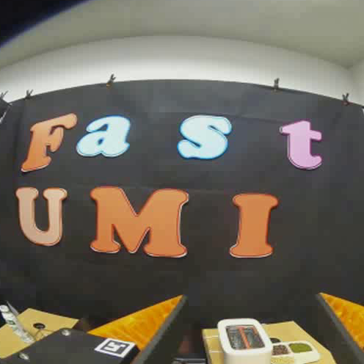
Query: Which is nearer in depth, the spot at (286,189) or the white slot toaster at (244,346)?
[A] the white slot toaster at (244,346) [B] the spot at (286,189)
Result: [A]
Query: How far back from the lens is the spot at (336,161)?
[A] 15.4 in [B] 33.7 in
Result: [B]
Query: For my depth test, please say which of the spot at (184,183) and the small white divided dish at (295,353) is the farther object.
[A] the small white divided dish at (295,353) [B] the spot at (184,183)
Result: [B]
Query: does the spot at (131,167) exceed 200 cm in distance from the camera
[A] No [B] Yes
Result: [A]
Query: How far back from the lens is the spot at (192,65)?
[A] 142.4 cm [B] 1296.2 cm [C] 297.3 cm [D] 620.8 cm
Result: [A]
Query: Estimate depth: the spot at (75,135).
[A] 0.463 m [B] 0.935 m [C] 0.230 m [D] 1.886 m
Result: [B]
